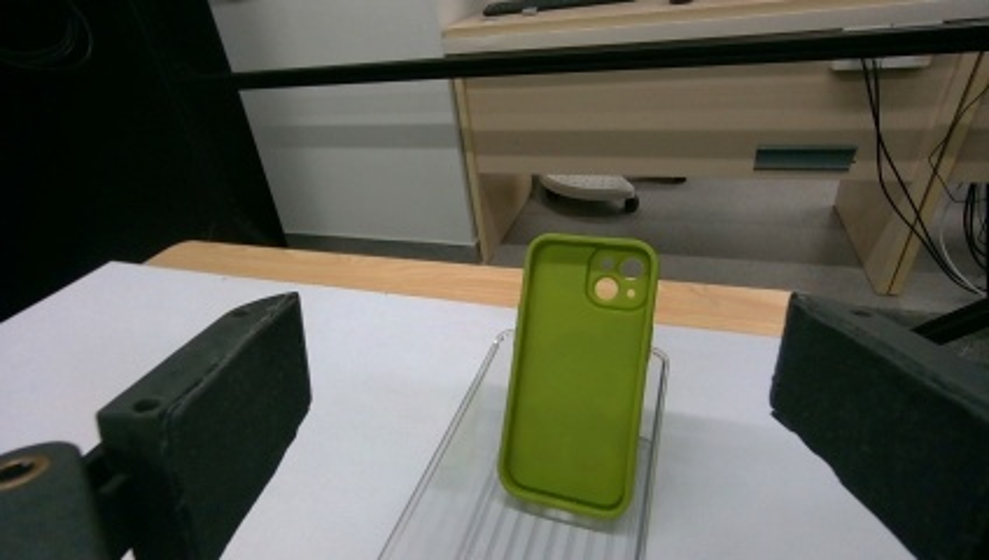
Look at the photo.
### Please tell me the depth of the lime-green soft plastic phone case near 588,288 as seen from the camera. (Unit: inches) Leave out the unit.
11.6

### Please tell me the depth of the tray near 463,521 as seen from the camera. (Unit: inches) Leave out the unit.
11.2

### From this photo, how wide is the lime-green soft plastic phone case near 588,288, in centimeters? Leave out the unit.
7.4

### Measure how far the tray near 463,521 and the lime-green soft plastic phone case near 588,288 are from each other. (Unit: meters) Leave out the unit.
0.150

